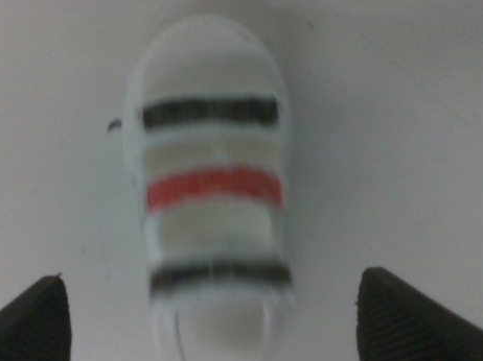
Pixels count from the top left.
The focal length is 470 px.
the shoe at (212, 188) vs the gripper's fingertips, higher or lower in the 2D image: higher
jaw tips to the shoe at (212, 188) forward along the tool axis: 3.3cm
